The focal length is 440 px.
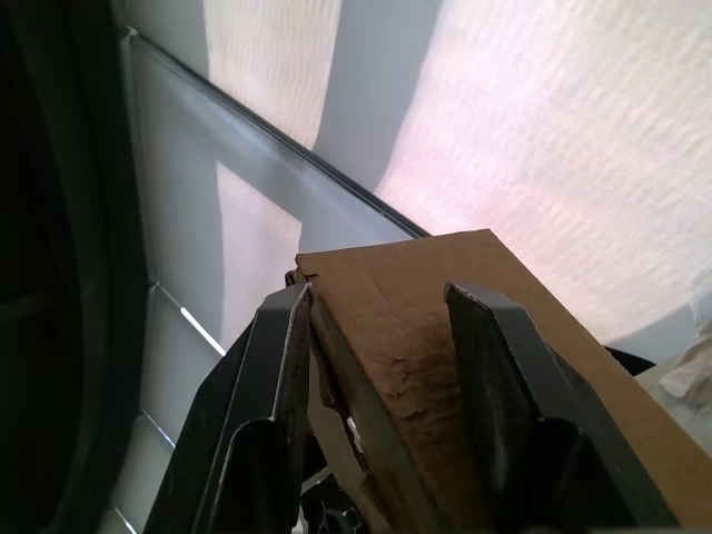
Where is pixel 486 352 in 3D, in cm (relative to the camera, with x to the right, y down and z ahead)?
(2.3, 1.6, 7.6)

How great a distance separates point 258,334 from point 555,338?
3.21 inches

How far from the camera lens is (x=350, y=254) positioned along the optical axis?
0.12m

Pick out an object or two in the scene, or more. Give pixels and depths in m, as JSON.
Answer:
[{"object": "cardboard", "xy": [412, 323], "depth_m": 0.106}]

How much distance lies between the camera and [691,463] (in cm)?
9.5

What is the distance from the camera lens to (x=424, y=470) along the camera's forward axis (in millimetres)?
80

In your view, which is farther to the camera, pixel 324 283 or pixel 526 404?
pixel 324 283

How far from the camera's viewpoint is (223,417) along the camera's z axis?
6.2cm

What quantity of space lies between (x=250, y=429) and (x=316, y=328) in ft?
0.17

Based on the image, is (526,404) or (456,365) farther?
(456,365)

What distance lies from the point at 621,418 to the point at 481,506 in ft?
0.16

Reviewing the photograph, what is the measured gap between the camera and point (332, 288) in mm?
111

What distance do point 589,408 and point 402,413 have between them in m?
0.04

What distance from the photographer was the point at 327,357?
0.348 feet

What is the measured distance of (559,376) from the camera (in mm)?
66

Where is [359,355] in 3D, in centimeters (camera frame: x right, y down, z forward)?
(0.1, 2.0, 9.6)

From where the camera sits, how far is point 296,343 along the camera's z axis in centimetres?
7.7
